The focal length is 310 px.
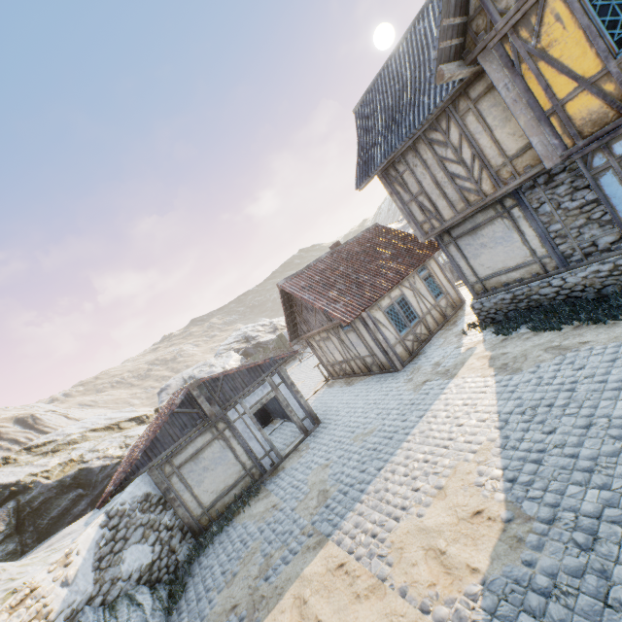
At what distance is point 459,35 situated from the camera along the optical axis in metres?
6.80

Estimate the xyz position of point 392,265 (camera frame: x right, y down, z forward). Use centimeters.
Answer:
(391, -218, 1499)

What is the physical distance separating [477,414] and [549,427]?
5.59 feet

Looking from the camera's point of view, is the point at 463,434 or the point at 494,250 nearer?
the point at 463,434

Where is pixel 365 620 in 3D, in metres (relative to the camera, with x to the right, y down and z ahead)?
(0.86, 4.86, 4.88)

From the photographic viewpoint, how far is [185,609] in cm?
777

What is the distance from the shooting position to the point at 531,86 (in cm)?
662

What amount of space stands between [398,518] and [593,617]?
3221mm

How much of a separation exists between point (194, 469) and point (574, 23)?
14.9m

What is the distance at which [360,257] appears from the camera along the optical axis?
51.9ft

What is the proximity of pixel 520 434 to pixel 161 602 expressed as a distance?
9826mm

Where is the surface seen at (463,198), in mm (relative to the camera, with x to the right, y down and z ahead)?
(4715, -3480, 9641)

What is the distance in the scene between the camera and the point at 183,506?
10352mm

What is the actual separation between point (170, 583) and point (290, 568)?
14.7 ft

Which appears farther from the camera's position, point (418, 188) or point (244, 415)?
point (244, 415)

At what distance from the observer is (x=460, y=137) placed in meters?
8.84

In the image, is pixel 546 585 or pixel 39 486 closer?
pixel 546 585

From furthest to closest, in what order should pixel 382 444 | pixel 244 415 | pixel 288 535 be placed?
pixel 244 415, pixel 382 444, pixel 288 535

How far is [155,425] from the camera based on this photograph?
38.8ft

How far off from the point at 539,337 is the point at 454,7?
824 centimetres

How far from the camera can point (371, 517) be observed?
6711 mm

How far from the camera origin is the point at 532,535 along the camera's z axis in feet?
14.8

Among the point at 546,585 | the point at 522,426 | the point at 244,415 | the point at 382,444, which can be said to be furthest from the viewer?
the point at 244,415
